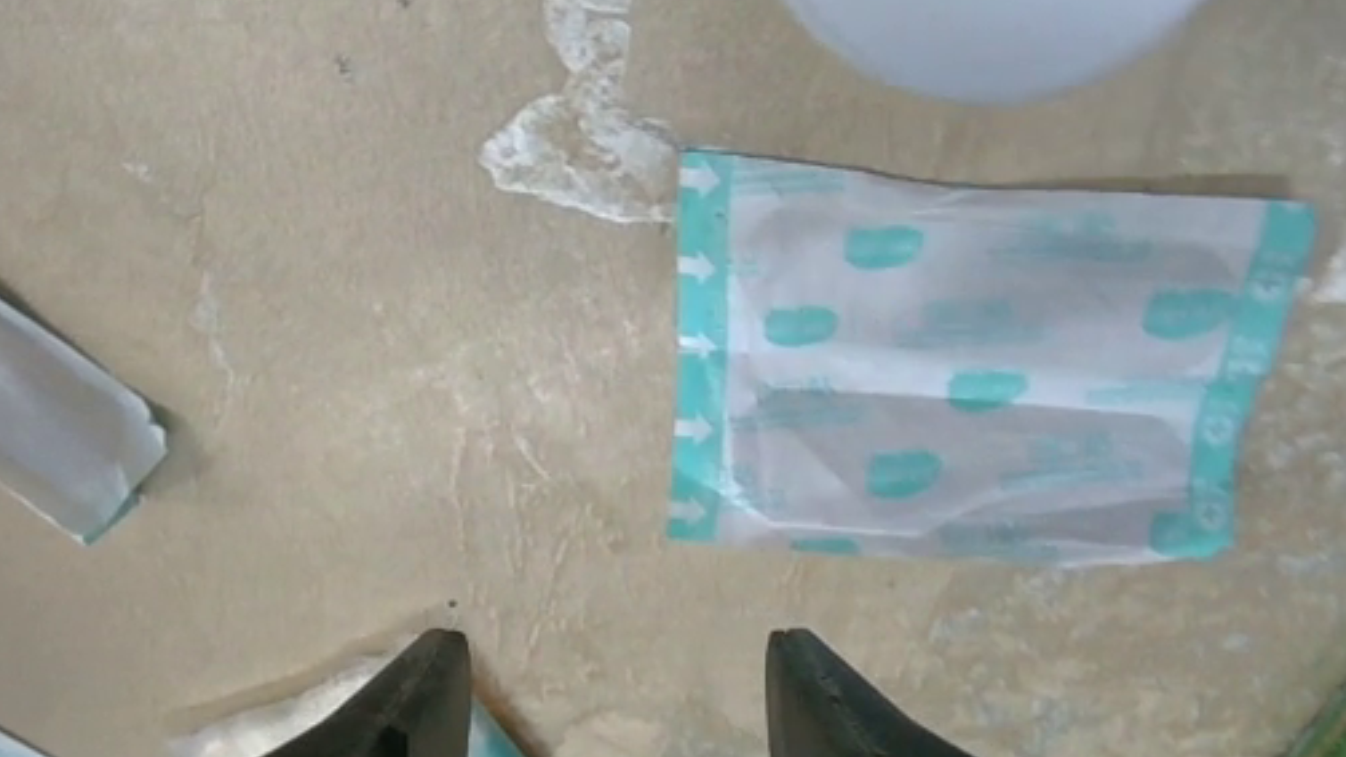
(1) how wide would u say the teal-edged dressing packet is
[inches] Digits only.
Solution: 3.5
(2) How far into the scene is the teal-edged dressing packet, counting from the camera? [inches] Digits only.
Solution: 7.1
